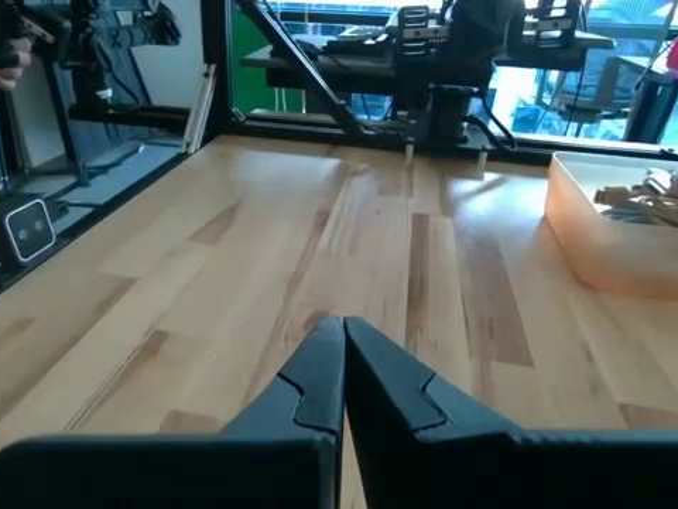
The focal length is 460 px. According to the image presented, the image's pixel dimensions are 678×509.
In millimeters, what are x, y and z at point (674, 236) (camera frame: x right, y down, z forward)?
(274, -14, 391)

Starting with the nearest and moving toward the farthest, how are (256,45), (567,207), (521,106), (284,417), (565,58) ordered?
(284,417), (567,207), (565,58), (256,45), (521,106)

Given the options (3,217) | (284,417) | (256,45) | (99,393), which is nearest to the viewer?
(284,417)

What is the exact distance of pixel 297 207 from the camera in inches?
20.70

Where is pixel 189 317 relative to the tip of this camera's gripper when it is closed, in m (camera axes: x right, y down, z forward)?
(-0.117, 0.029, 0.233)

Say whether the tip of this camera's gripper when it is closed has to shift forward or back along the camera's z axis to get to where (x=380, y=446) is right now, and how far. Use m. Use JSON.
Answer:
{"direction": "back", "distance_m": 0.038}

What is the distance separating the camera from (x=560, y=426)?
28.2cm

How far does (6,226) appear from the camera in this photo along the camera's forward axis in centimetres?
34.7

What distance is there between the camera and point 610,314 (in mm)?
387

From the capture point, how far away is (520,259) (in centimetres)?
45.5

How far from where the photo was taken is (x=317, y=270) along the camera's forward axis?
0.41 meters

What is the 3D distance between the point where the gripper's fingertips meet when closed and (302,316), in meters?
0.25

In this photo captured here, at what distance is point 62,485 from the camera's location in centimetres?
3.3

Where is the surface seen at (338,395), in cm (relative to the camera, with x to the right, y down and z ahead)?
(0.0, 2.1, 6.7)

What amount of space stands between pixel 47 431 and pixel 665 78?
2.88m

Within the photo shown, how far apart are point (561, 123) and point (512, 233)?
9.944ft

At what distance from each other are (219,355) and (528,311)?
24.9cm

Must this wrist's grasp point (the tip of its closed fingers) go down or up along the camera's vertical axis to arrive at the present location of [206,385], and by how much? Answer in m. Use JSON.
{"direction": "down", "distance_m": 0.065}

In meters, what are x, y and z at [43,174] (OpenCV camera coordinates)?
(-1.621, -0.438, 2.366)

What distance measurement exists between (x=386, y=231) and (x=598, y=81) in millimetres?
3045

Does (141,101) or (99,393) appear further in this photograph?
(141,101)

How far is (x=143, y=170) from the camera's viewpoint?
59.8cm

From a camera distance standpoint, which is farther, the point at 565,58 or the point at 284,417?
the point at 565,58

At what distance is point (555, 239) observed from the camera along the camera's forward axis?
49.6 centimetres

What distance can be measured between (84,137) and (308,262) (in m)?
2.41

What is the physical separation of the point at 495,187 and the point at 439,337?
334mm

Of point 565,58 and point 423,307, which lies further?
point 565,58
